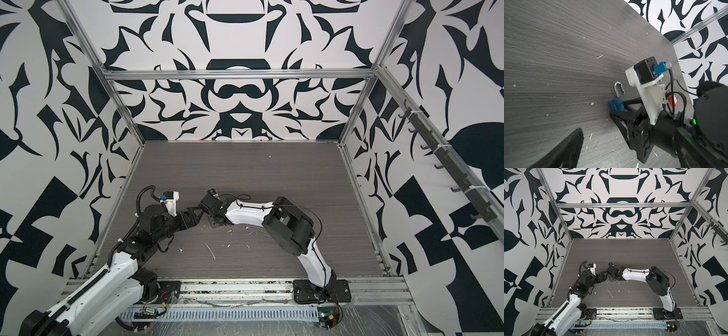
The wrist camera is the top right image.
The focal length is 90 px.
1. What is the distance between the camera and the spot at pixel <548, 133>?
160 millimetres
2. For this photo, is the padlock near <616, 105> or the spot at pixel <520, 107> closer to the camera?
the spot at pixel <520, 107>
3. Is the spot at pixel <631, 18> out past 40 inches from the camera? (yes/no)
no
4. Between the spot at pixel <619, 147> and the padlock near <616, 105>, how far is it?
87 millimetres
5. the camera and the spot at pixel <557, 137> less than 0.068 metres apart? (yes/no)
no
